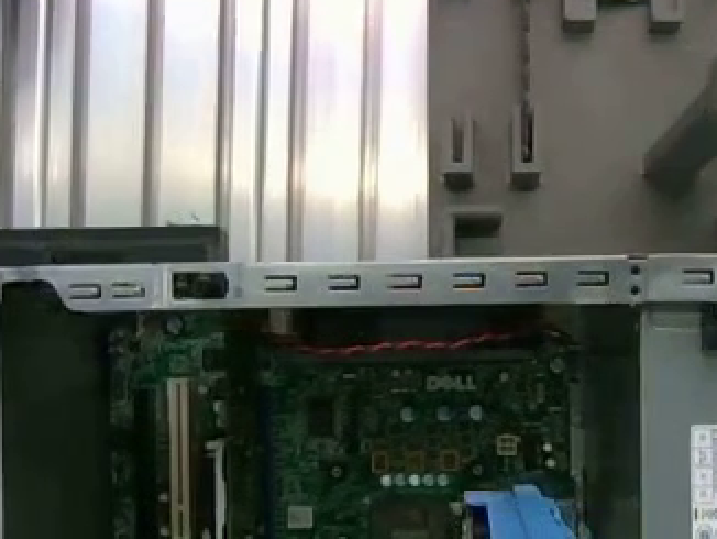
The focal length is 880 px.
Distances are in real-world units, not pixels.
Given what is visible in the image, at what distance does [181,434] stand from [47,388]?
91 mm

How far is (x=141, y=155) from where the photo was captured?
0.51 meters

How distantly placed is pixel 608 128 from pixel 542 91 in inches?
1.63

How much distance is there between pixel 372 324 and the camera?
1.049ft

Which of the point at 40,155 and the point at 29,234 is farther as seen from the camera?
the point at 40,155

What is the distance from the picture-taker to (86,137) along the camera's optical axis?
1.695 ft

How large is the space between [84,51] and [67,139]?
0.163 ft

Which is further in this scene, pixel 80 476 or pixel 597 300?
pixel 80 476

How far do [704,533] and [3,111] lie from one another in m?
0.43

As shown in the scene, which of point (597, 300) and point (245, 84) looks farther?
point (245, 84)

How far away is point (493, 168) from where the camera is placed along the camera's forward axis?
18.91 inches

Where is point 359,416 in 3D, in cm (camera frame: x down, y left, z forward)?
(7.8, -0.1, 46.1)

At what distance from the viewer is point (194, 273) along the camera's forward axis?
0.32m

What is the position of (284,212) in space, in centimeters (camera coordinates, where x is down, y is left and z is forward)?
(-3.0, 3.9, 49.9)

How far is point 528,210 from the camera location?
1.562 feet

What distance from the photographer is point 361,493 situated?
0.46 meters

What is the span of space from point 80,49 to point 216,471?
261mm

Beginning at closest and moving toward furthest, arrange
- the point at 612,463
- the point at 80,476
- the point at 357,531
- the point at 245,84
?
1. the point at 612,463
2. the point at 80,476
3. the point at 357,531
4. the point at 245,84

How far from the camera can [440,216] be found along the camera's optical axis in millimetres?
482

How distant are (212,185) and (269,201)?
3.3cm

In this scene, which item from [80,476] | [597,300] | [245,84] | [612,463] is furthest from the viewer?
[245,84]

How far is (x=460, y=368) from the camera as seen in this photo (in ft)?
1.50

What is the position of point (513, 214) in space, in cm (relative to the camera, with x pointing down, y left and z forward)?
(-3.0, -8.5, 47.7)
